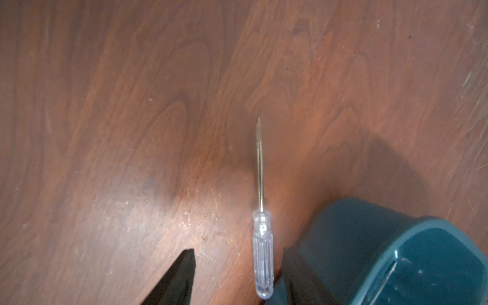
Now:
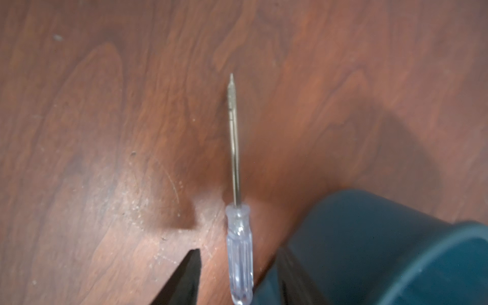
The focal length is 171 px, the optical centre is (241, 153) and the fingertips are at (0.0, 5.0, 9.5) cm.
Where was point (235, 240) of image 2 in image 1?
[261, 238]
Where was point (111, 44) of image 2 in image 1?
[181, 101]
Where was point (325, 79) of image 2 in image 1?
[324, 115]
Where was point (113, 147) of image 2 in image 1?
[175, 169]
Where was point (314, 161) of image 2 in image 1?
[319, 175]
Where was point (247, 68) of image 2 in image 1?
[268, 111]
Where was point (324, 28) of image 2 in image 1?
[321, 81]
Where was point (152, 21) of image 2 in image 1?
[207, 85]
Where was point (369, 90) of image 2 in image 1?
[358, 120]
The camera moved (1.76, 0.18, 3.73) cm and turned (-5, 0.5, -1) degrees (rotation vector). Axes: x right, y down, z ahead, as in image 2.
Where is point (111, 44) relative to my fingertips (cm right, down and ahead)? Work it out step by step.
Match in image 1: (181, 101)
Lens distortion: small
Corrected for the turn = (181, 101) rotated by (5, -0.5, 1) degrees = (178, 83)
Shift in x = 178 − 111 = 67 px
Pixels from centre = 178 − 241 = -63 px
Depth = (focal length × move right − pixels from centre × move ahead) ÷ shift = (171 × 1.76 − (-63) × 3.73) ÷ 67 = (300.96 − (-234.99)) ÷ 67 = 535.95 ÷ 67 = 8.0 cm
Right of the camera ≈ -6.1 cm
Down from the camera ≈ -4.8 cm
From the fingertips = (right, down, depth) − fingertips = (-6.1, -4.8, 8.0) − (0.0, 5.0, 9.5) = (-6.1, -9.8, -1.5) cm
Would the fingertips close on that exact spot? no
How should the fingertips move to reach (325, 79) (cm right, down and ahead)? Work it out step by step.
Match in image 1: (324, 115)
Lens distortion: small, but non-square pixels can throw off triangulation
Depth by eye ≈ 11.4 cm
Right of the camera ≈ 5.7 cm
Down from the camera ≈ -4.6 cm
From the fingertips = (right, down, depth) − fingertips = (5.7, -4.6, 11.4) − (0.0, 5.0, 9.5) = (5.7, -9.6, 1.9) cm
Would the fingertips close on that exact spot? no
